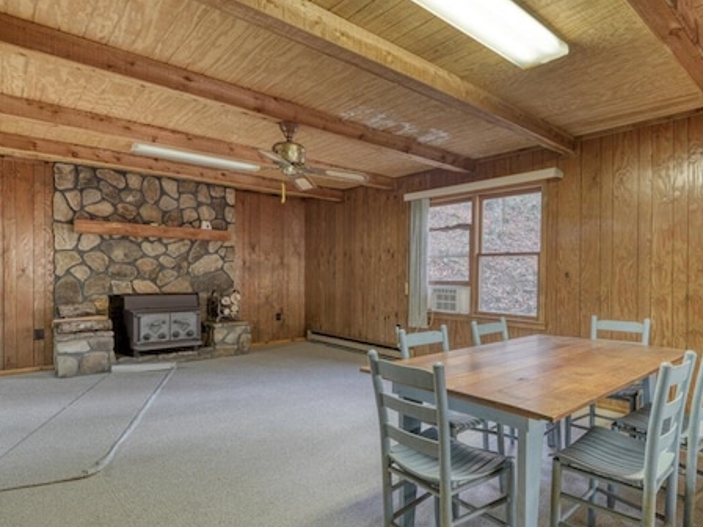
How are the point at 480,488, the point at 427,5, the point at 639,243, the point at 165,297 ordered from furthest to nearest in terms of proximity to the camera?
the point at 165,297 > the point at 639,243 > the point at 480,488 > the point at 427,5

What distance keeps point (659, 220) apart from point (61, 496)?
446 centimetres

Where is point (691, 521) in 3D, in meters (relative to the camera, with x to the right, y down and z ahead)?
(1.55, 1.18, 1.80)

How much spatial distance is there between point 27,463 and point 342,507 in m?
2.08

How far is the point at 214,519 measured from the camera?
2254 millimetres

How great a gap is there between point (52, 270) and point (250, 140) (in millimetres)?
3120

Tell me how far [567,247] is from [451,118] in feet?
5.43

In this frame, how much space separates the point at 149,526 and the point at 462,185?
4.17 metres

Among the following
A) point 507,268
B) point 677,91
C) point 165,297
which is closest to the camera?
point 677,91

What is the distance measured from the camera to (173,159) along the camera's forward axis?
538 cm

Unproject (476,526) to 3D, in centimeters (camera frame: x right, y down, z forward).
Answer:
(61, 128, 207)

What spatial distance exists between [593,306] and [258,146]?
3.70m

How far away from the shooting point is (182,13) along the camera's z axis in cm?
237

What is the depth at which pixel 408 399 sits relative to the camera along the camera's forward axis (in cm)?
206

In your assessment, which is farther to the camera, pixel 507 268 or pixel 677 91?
pixel 507 268

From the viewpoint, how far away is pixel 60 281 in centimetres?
583

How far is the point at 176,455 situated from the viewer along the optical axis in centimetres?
307

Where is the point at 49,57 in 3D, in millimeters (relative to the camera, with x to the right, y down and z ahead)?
(-1587, -1097, 2641)

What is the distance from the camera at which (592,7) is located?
2015mm

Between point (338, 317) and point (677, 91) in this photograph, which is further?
point (338, 317)

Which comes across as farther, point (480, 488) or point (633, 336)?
point (633, 336)

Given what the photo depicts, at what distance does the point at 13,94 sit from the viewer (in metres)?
3.67

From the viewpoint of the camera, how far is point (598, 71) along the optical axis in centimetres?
265
